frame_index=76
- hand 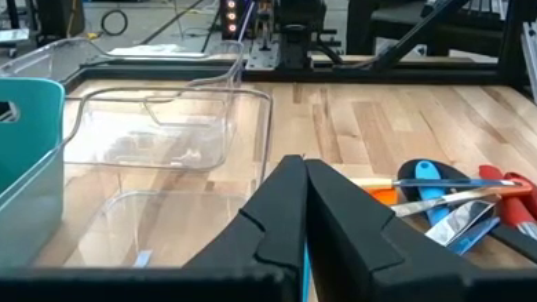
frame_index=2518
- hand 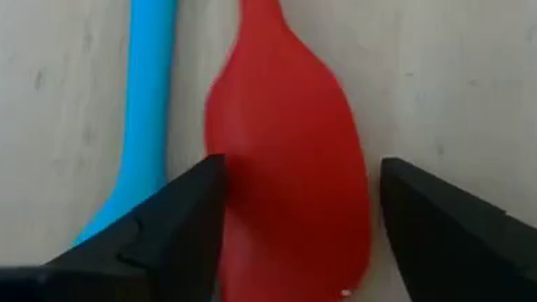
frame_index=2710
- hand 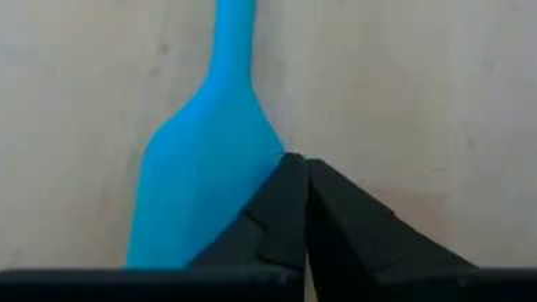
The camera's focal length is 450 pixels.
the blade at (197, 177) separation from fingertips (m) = 0.03
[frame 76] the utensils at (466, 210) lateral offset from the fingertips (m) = right by 0.16
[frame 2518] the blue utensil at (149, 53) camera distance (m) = 0.10
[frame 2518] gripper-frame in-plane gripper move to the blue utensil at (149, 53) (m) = left by 0.03; up by 0.03
